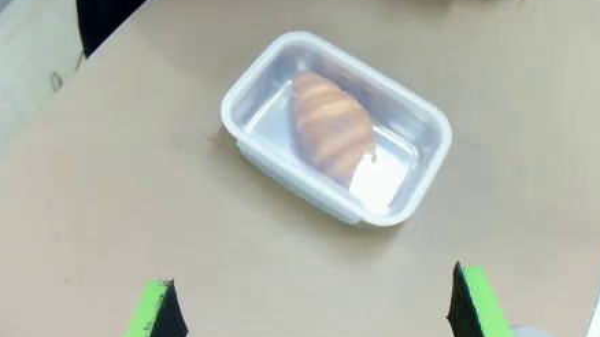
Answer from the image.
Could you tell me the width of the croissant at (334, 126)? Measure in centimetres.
9.5 cm.
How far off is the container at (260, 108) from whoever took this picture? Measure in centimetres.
49.5 cm.
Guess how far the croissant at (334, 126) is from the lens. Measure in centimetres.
45.2 cm.
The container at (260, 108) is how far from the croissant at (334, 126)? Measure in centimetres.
8.6 cm.
